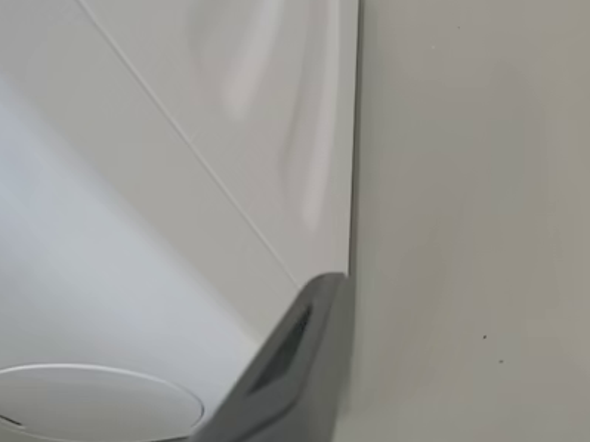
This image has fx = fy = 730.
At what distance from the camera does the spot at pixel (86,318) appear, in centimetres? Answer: 34.4 cm, roughly.
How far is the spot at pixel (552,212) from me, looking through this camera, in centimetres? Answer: 45.0 cm from the camera.
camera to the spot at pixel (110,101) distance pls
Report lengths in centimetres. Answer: It's 26.1 cm away.
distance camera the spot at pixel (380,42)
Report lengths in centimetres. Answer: Close to 61.1 cm.
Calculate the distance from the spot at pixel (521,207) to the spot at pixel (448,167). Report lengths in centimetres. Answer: Somewhere around 6.6 cm.
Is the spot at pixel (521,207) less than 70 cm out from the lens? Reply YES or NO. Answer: YES.
